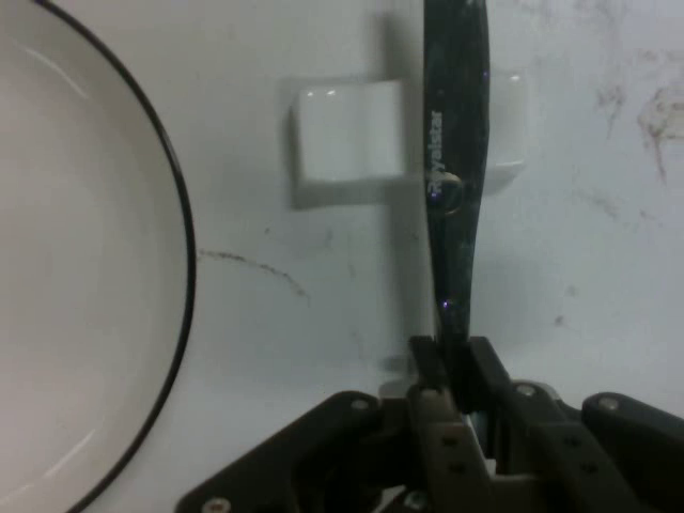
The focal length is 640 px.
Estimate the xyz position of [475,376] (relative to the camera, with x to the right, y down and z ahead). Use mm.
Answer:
(32, 30, 158)

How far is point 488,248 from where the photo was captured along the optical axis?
0.697ft

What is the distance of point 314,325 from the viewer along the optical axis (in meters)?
0.21

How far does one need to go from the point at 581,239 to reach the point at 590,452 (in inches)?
4.73

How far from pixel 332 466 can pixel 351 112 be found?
0.11 metres

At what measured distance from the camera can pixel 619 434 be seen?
0.13m

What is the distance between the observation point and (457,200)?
175mm

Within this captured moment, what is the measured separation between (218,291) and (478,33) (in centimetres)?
11.1

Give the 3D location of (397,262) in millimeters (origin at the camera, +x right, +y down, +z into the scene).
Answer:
(18, 2, 212)

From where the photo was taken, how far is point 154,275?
208mm

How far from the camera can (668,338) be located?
21.3cm

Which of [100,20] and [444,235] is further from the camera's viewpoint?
[100,20]

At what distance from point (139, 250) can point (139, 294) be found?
0.56 inches

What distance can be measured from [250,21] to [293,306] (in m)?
0.09

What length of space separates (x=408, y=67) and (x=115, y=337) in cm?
12.9

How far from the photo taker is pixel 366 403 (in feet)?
0.44

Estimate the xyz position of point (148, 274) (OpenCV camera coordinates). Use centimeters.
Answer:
(-6.3, 0.6, 20.9)

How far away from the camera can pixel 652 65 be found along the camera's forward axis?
21.4 cm

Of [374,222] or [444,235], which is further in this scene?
[374,222]

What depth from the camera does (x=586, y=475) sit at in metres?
0.10

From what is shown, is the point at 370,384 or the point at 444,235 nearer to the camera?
the point at 444,235
